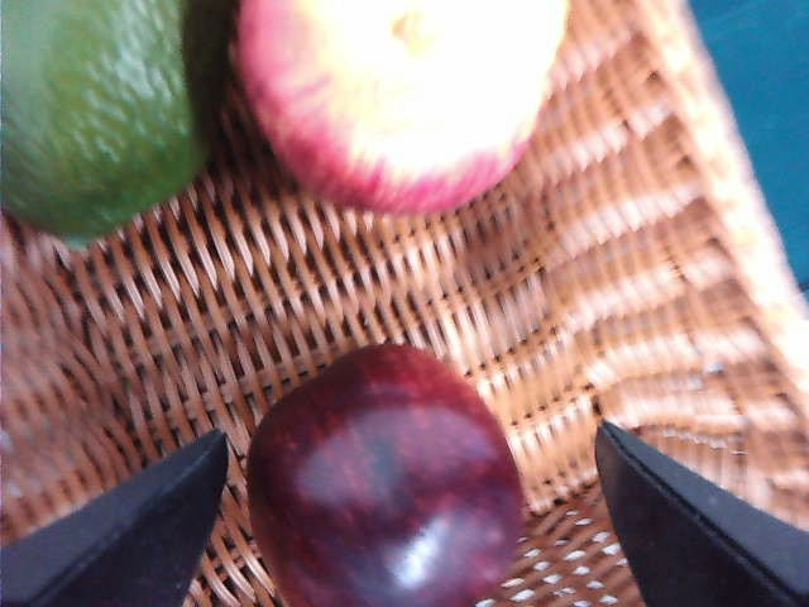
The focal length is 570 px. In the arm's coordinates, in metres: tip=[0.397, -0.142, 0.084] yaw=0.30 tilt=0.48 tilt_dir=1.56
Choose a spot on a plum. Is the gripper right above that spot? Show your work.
Plum: at (387, 479)
Going straight down, the gripper lands at: (418, 442)
Offset right in the picture: about -0.008 m
Offset up in the picture: about -0.006 m
Picture right, in the arm's axes = (cos(yaw), sin(yaw)) = (cos(0.30), sin(0.30)) = (0.955, 0.296)
Picture up, in the arm's axes = (-sin(yaw), cos(yaw)) = (-0.296, 0.955)
Move = offset right * picture right + offset up * picture up = -0.008 * (0.955, 0.296) + (-0.006) * (-0.296, 0.955) = (-0.006, -0.008) m
Target = tip + move = (0.397, -0.142) + (-0.006, -0.008) = (0.391, -0.150) m
Distance to move = sqrt((-0.006)^2 + (-0.008)^2) = 0.010 m
Lined up (within 0.02 m)? 0.010 < 0.02, so yes
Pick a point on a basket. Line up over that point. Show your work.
Basket: at (632, 318)
Going straight down, the gripper lands at: (418, 442)
Offset right in the picture: about 0.065 m
Offset up in the picture: about 0.028 m
Picture right, in the arm's axes = (cos(yaw), sin(yaw)) = (cos(0.30), sin(0.30)) = (0.955, 0.296)
Picture up, in the arm's axes = (-sin(yaw), cos(yaw)) = (-0.296, 0.955)
Move = offset right * picture right + offset up * picture up = 0.065 * (0.955, 0.296) + 0.028 * (-0.296, 0.955) = (0.054, 0.046) m
Target = tip + move = (0.397, -0.142) + (0.054, 0.046) = (0.451, -0.096) m
Distance to move = sqrt(0.054^2 + 0.046^2) = 0.071 m
Lined up already (within 0.02 m)? 0.071 >= 0.02, so no
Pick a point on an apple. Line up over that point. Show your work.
Apple: at (400, 96)
Going straight down, the gripper lands at: (418, 442)
Offset right in the picture: about -0.007 m
Offset up in the picture: about 0.067 m
Picture right, in the arm's axes = (cos(yaw), sin(yaw)) = (cos(0.30), sin(0.30)) = (0.955, 0.296)
Picture up, in the arm's axes = (-sin(yaw), cos(yaw)) = (-0.296, 0.955)
Move = offset right * picture right + offset up * picture up = -0.007 * (0.955, 0.296) + 0.067 * (-0.296, 0.955) = (-0.027, 0.062) m
Target = tip + move = (0.397, -0.142) + (-0.027, 0.062) = (0.370, -0.080) m
Distance to move = sqrt((-0.027)^2 + 0.062^2) = 0.068 m
Lined up already (within 0.02 m)? 0.068 >= 0.02, so no
